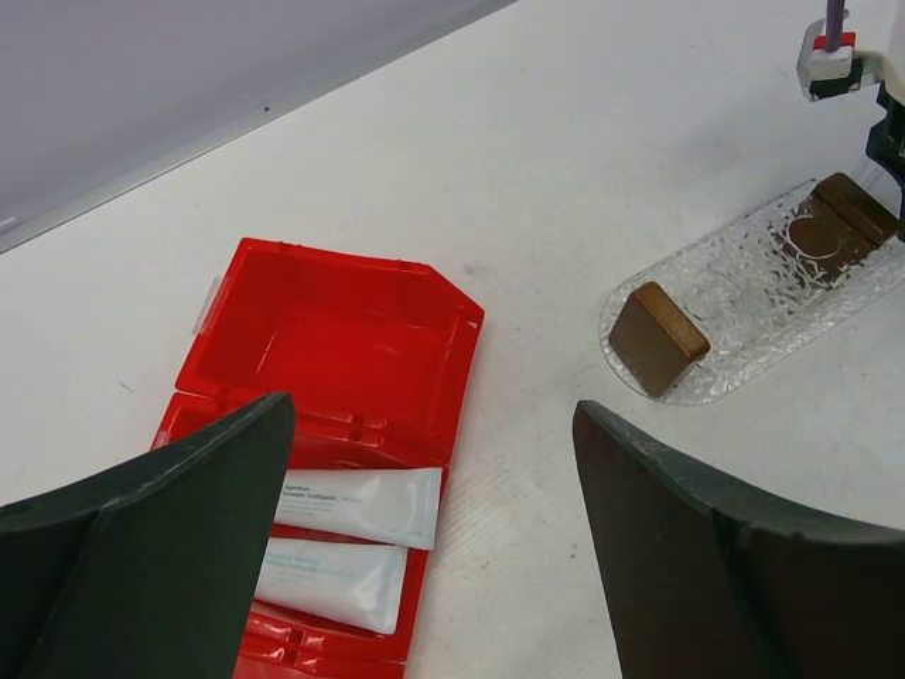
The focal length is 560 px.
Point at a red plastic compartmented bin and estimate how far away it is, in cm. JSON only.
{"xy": [369, 340], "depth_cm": 44.2}
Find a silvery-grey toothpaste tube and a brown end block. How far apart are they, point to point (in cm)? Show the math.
Silvery-grey toothpaste tube: pixel (382, 505), depth ≈ 34.3 cm
Brown end block: pixel (658, 343), depth ≈ 36.4 cm
Offset in the image plane ≈ 20.4 cm
Depth offset = 36.4 - 34.3 = 2.1 cm
Distance = sqrt(offset in the image plane^2 + depth offset^2) = sqrt(20.4^2 + 2.1^2) = 20.5 cm
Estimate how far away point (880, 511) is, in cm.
37.7
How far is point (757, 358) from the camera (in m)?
0.425
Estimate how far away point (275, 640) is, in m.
0.289
